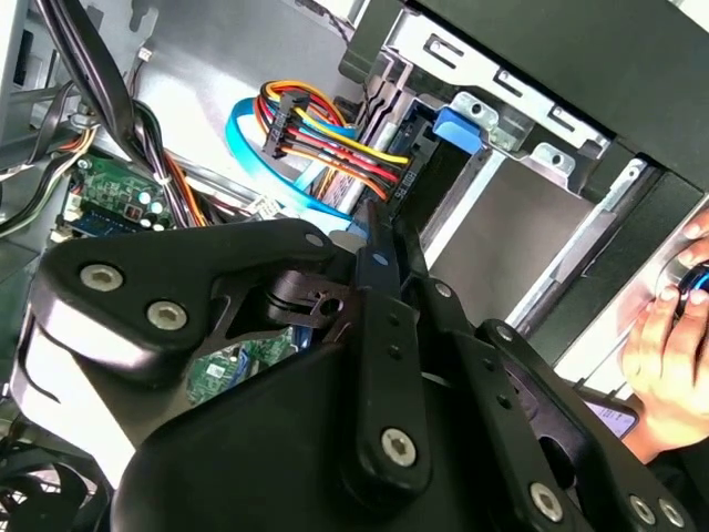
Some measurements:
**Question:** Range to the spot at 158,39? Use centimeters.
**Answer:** It's 27.3 centimeters away.

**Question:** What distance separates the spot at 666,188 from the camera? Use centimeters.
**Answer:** The camera is 14.8 centimeters from the spot at 666,188.

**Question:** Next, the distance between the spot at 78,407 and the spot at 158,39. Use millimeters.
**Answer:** Somewhere around 271 millimeters.

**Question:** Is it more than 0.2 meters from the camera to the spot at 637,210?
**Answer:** no

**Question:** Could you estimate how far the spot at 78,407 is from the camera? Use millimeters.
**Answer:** Maybe 71 millimeters.

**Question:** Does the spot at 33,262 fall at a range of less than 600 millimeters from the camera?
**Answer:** yes

